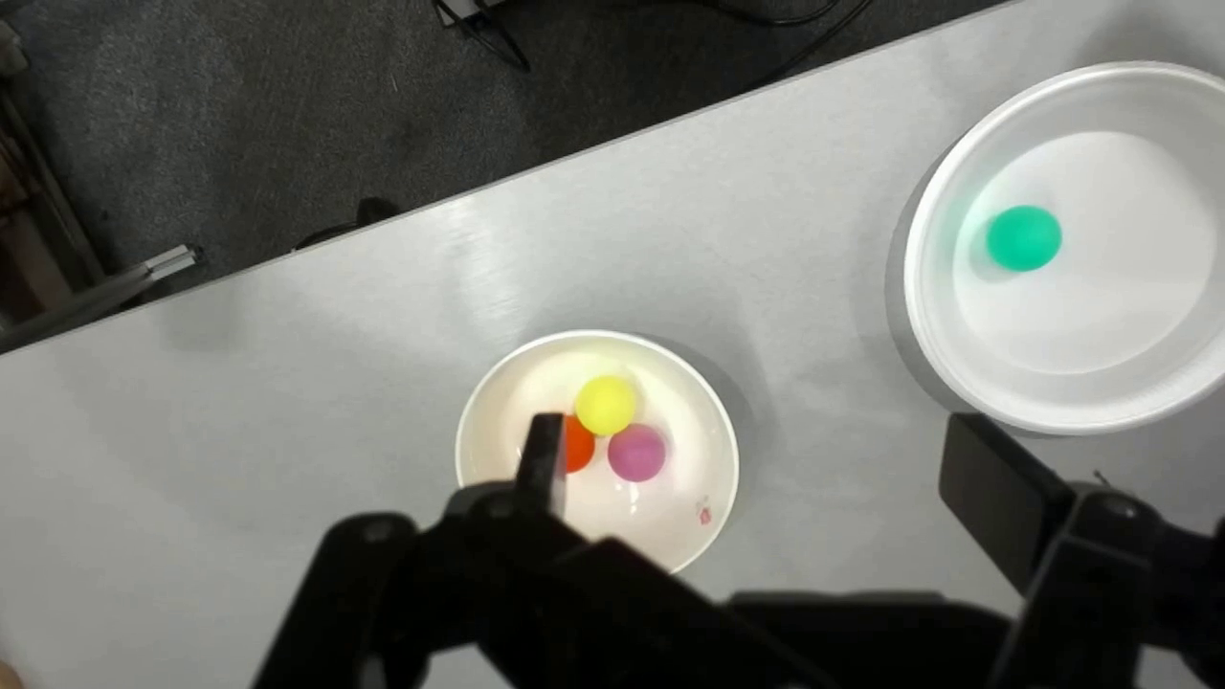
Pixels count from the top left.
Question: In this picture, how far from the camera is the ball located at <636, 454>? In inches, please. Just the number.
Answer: 18.0

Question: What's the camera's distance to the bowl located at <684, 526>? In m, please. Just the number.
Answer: 0.459

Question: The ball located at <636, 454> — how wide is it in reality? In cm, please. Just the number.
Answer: 4.0

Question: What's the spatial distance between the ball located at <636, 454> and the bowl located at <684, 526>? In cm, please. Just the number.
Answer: 5.7

